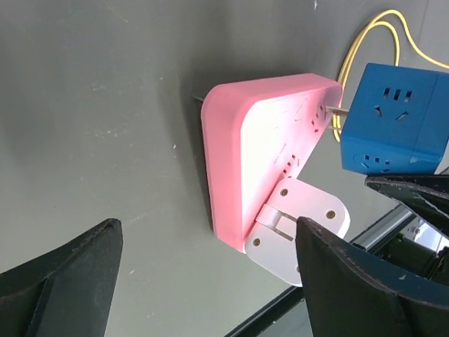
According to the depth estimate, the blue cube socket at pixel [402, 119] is 214 millimeters from the camera.
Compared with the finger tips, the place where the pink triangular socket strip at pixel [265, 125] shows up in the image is higher.
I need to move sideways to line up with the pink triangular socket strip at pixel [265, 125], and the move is 34 millimeters right.
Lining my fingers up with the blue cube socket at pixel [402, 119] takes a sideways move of 118 millimeters right.
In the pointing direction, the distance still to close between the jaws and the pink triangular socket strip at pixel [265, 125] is 81 millimeters.
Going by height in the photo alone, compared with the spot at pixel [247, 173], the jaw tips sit lower.
